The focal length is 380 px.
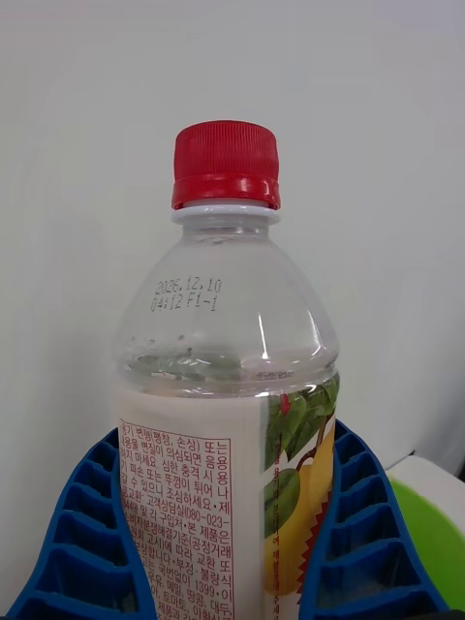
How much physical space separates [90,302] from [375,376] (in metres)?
0.454

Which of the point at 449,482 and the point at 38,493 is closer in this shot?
the point at 38,493

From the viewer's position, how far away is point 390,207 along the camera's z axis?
0.425m

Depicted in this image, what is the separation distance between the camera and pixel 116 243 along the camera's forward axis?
9.41 inches

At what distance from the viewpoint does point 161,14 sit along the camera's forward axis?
0.674 ft

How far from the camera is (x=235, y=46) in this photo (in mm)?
239

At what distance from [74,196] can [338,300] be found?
11.99 inches

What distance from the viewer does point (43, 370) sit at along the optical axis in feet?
0.776

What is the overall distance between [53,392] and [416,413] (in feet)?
2.334

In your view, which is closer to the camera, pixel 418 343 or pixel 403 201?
pixel 403 201

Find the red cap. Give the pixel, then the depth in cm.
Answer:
[225,165], 10.6 cm

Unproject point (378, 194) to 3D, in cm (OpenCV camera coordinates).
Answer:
(15.6, -12.5, 40.1)

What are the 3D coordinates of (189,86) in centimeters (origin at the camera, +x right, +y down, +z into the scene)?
(-2.5, -13.7, 23.0)

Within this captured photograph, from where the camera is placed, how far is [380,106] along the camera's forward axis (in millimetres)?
350

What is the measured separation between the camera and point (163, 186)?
0.803ft

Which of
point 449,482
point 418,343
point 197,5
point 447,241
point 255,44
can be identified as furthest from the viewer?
point 449,482

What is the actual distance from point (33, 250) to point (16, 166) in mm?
44

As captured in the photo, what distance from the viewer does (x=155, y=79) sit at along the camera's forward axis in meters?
0.217
